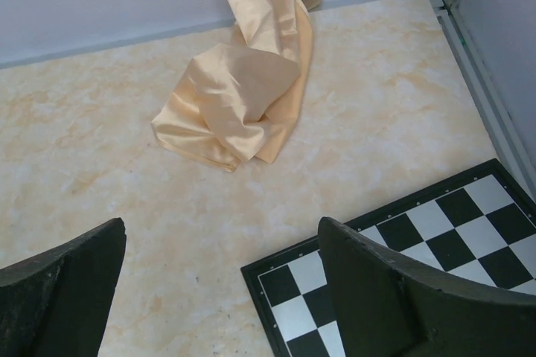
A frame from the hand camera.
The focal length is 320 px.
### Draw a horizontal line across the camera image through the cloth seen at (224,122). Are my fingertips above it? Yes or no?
no

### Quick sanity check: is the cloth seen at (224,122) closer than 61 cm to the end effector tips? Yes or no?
yes

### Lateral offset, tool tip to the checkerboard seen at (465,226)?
10 in to the right

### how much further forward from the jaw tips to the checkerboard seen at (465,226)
about 4 in

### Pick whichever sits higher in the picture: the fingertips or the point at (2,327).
the fingertips

